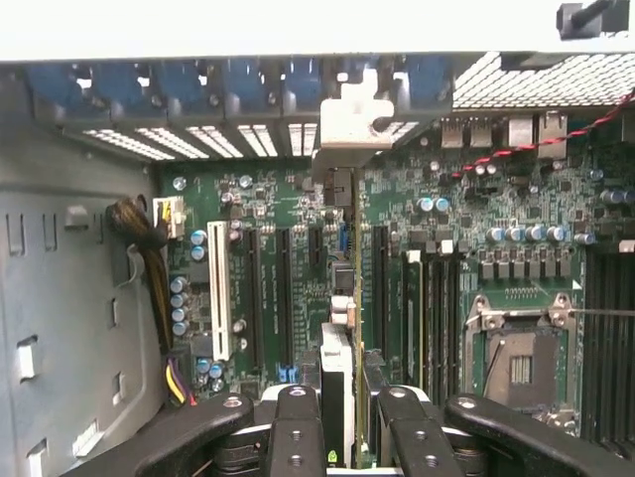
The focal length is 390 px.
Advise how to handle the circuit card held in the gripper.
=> Hold it by its edges or bracket and keep it upright, without pressing on its components.
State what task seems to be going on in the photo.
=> A gripper seems to be inserting an expansion card into a computer's motherboard or removing it.
Estimate depth: pixel (384,45). Roughly is fine.
=> about 10 centimetres
What distance is pixel (445,313) from the camera at? Roughly is fine.
=> about 26 centimetres
I want to know how far the motherboard at (476,209) is from the camera. Roughly is fine.
=> about 25 centimetres
Can you tell how far pixel (107,52) is from the camera? Roughly is fine.
=> about 10 centimetres
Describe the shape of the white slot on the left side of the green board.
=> It is a long, narrow rectangle.
